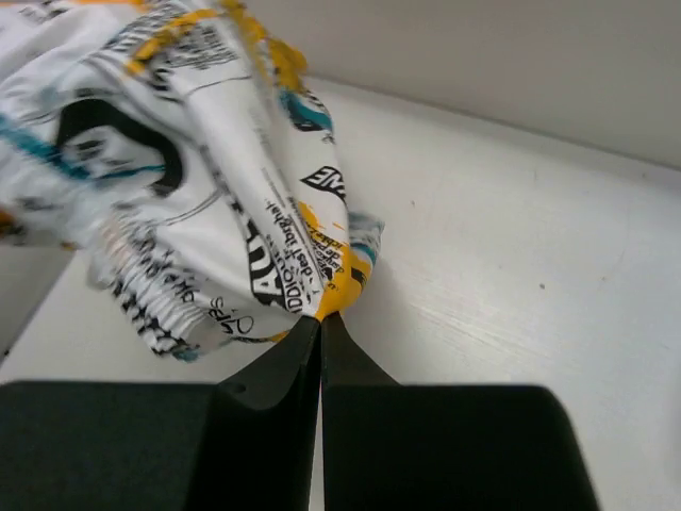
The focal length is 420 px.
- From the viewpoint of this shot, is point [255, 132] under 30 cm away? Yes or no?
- yes
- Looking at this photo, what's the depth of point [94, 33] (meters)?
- Approximately 0.157 m.
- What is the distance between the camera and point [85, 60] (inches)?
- That's 5.9 in.
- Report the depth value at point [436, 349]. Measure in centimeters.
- Roughly 53.0 cm from the viewpoint.
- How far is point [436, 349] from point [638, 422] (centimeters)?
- Best guess: 23.2 cm.
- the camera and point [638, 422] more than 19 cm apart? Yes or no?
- yes
